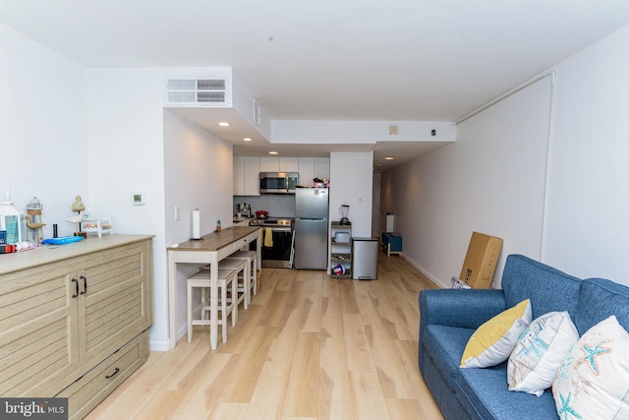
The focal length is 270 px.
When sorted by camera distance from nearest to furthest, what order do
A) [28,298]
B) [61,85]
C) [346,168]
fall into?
[28,298] < [61,85] < [346,168]

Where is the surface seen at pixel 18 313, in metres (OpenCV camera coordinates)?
(-1.40, 0.49, 1.29)

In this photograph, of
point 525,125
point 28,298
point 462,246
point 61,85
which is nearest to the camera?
point 28,298

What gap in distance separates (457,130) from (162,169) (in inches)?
147

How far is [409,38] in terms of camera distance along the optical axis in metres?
1.84

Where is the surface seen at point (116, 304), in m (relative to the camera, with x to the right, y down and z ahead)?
(-1.41, 0.67, 1.95)

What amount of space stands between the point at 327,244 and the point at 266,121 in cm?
239

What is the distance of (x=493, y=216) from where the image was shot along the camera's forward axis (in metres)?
2.98

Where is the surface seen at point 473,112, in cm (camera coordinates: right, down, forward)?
(196, -120, 338)

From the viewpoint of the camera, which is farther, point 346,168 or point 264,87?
point 346,168

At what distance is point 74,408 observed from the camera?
1.62 metres

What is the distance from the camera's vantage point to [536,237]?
7.82 feet

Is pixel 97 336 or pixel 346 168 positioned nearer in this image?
pixel 97 336

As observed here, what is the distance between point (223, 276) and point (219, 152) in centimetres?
173

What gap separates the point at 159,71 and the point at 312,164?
10.9 ft

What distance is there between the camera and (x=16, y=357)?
1294mm

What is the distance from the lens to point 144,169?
239cm

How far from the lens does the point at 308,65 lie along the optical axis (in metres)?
2.24

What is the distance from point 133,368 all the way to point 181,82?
7.71 feet

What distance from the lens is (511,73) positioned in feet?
7.77

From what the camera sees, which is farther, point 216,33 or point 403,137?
point 403,137

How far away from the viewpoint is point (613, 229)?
1.72m

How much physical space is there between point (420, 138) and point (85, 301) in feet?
13.3
